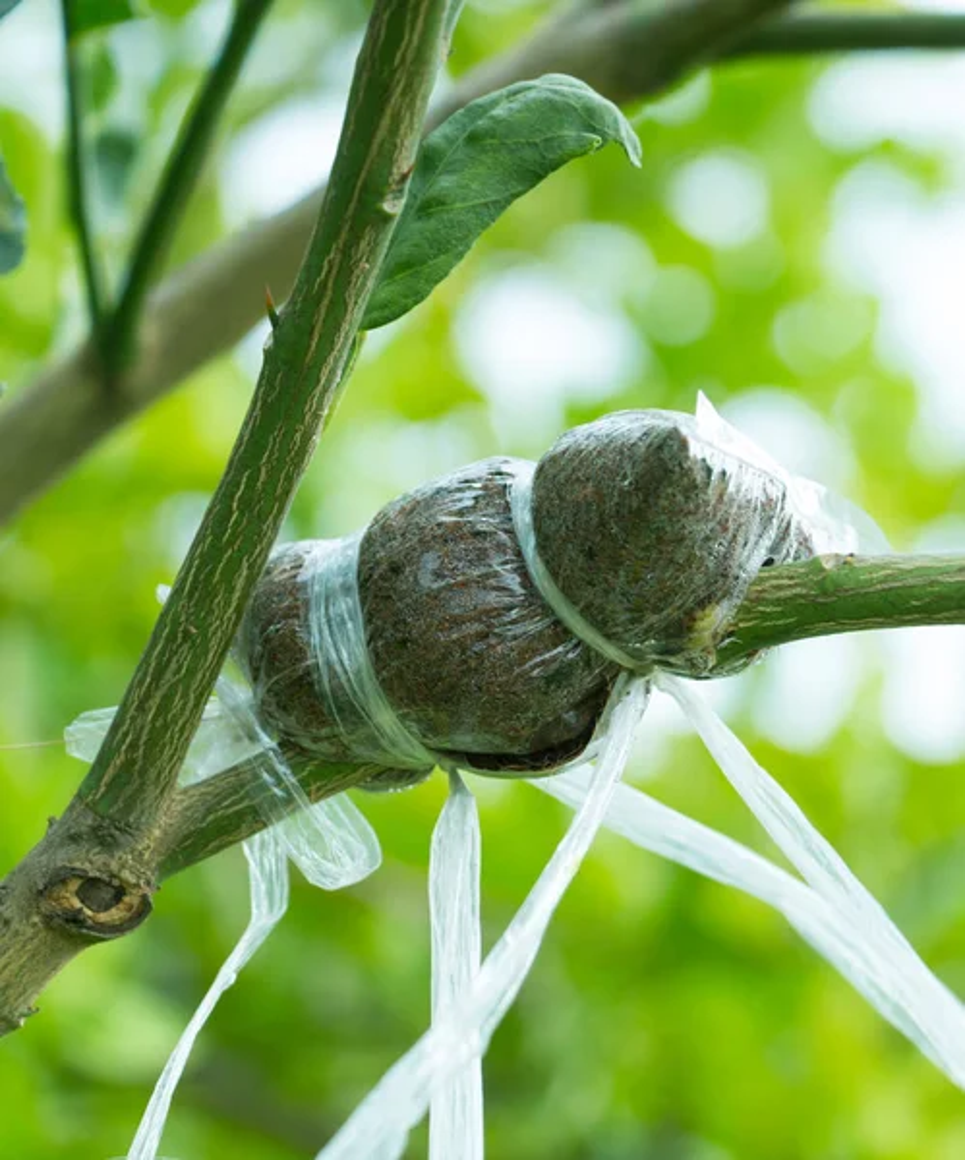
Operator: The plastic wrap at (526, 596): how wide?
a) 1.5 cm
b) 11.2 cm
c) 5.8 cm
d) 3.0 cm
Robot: c) 5.8 cm
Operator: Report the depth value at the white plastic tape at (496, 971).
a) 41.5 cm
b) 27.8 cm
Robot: a) 41.5 cm
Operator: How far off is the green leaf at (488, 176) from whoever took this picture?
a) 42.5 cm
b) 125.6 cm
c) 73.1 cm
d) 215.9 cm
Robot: a) 42.5 cm
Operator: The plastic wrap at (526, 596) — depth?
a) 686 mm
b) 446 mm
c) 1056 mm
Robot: b) 446 mm
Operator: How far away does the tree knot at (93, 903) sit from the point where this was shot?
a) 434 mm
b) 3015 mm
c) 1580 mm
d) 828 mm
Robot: a) 434 mm
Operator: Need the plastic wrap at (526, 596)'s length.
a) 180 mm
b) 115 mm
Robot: b) 115 mm
